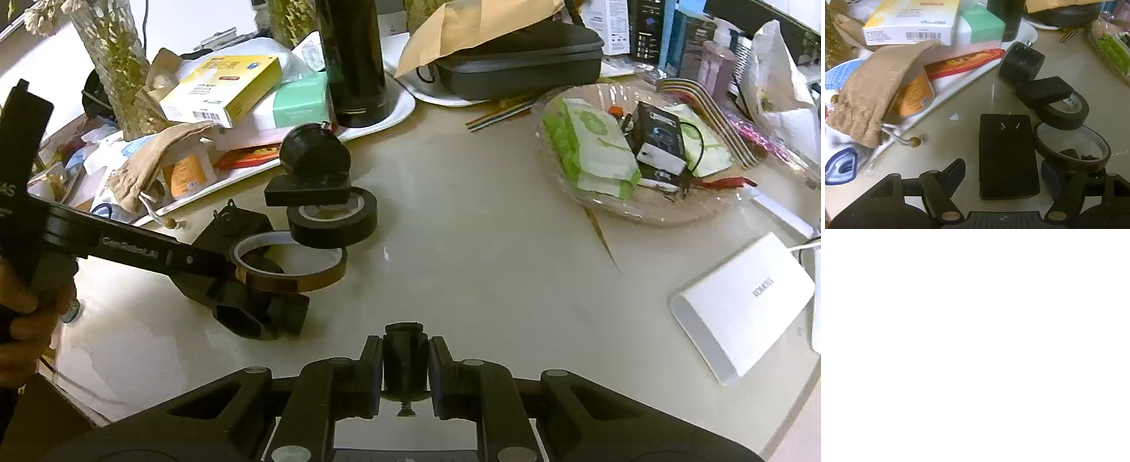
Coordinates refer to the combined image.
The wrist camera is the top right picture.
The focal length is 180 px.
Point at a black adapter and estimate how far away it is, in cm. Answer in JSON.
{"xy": [1009, 156], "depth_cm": 16.4}
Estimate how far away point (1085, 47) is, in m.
0.35
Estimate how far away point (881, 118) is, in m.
0.13
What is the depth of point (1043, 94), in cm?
19.2
